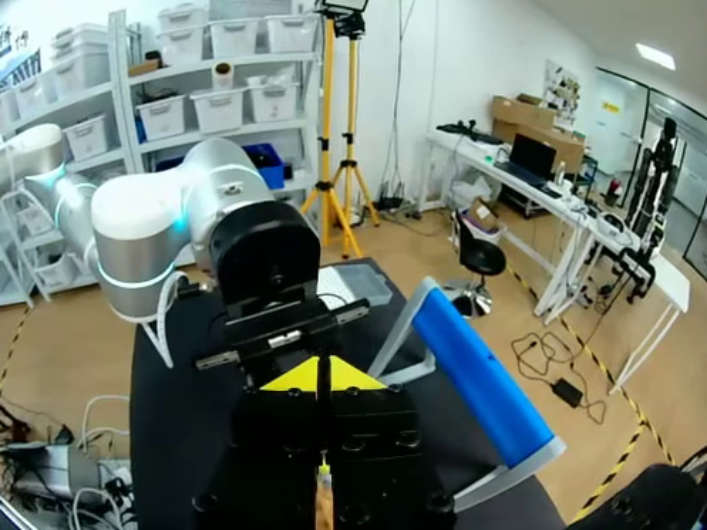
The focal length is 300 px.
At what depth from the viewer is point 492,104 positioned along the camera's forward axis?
2.615 m

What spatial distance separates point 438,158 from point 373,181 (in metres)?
0.734

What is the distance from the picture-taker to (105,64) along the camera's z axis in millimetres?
1034

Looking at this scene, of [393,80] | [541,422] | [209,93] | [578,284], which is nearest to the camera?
[541,422]

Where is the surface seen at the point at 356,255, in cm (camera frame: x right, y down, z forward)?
(2.1, -7.4, 221.1)

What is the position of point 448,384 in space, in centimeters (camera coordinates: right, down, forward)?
(20.2, 24.8, 57.0)

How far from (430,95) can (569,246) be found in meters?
1.841

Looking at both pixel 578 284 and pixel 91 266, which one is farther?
pixel 578 284

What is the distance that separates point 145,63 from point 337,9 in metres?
1.070

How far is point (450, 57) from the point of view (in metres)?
2.228

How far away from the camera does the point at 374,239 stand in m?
2.428

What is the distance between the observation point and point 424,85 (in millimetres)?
2328

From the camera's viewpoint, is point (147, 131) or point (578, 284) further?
point (578, 284)

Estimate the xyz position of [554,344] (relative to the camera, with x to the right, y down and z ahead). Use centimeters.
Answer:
(130.0, 52.1, 157.3)

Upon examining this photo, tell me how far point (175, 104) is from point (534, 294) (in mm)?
2657

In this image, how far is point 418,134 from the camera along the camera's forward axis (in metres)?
2.613

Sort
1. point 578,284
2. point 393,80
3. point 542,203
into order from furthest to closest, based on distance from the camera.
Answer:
point 393,80 > point 578,284 > point 542,203

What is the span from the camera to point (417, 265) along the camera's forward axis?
2186 mm

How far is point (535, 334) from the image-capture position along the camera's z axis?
164.8 centimetres

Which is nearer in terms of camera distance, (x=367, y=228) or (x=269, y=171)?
(x=269, y=171)

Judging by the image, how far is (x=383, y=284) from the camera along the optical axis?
74.7 cm

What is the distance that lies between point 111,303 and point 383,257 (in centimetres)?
203.3

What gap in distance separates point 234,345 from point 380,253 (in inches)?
83.20
